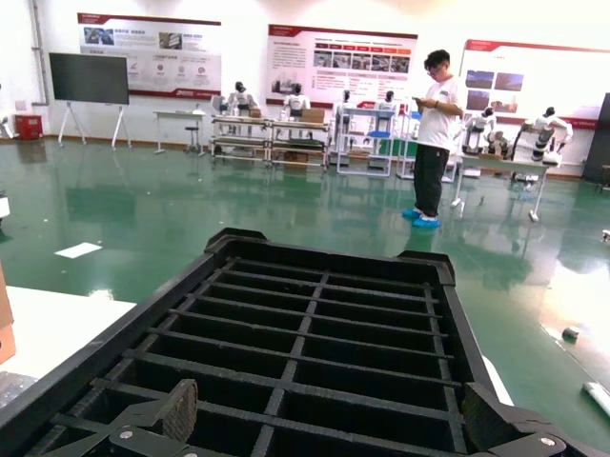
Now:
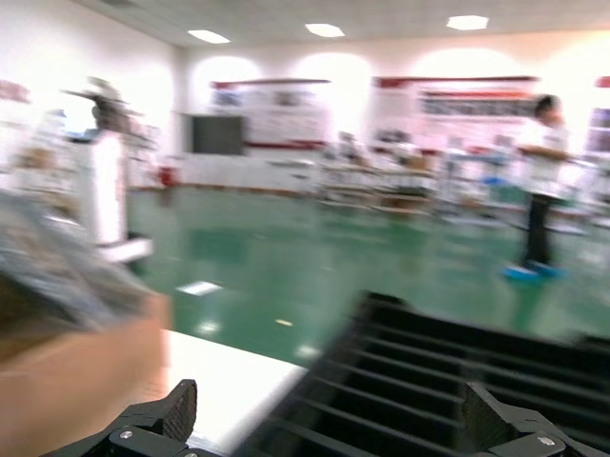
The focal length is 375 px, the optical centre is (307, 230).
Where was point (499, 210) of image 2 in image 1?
[387, 162]
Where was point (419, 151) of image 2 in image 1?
[313, 104]
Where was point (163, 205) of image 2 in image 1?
[27, 160]
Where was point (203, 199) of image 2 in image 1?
[81, 153]
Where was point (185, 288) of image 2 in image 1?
[63, 252]
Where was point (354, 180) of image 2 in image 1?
[248, 132]
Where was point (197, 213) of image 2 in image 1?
[74, 169]
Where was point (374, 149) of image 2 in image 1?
[268, 101]
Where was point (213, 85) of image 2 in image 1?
[84, 18]
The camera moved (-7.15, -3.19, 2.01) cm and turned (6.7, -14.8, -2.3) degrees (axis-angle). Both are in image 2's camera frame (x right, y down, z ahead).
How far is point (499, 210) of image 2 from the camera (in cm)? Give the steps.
In image 1: (387, 162)
Lens distortion: small
Corrected for the turn = (387, 162) rotated by (-6.7, 14.8, 2.3) degrees = (497, 208)
Shift in x = 497 - 499 = -2 px, too small to triangulate
Depth ≈ 633.1 cm
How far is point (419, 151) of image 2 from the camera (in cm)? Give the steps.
In image 1: (313, 104)
Lens distortion: small
Corrected for the turn = (313, 104) rotated by (-6.7, 14.8, 2.3) degrees = (415, 150)
Shift in x = 415 - 419 = -4 px, too small to triangulate
Depth ≈ 670.6 cm
